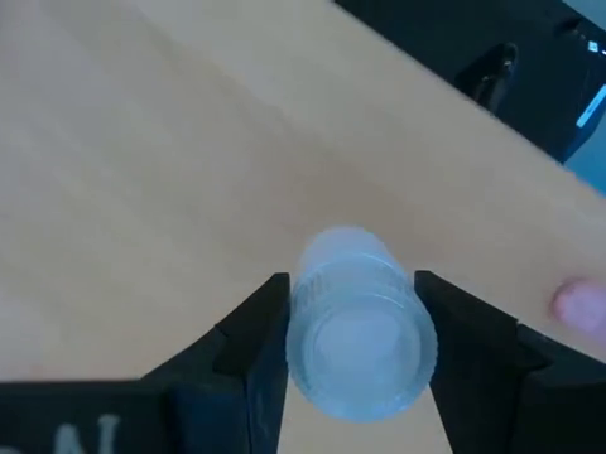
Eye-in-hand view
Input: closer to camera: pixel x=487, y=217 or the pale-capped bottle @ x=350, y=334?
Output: The pale-capped bottle @ x=350, y=334.
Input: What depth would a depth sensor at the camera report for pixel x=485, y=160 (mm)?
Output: Roughly 171 mm.
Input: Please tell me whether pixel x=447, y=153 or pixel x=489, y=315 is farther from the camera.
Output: Pixel x=447, y=153.
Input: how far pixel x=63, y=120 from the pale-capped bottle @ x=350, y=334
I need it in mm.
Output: Roughly 168 mm.
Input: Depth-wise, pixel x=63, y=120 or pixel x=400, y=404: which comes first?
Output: Pixel x=400, y=404.
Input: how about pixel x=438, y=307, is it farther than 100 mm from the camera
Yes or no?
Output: No.
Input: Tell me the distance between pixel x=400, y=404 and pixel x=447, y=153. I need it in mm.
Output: Roughly 119 mm.
